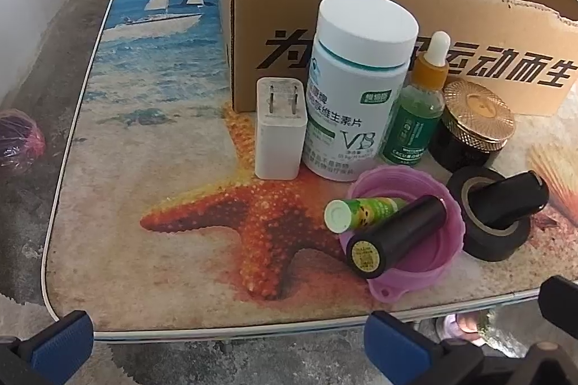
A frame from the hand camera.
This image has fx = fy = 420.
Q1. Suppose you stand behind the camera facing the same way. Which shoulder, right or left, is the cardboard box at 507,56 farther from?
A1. Left.

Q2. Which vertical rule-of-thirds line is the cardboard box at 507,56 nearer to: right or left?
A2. Right.

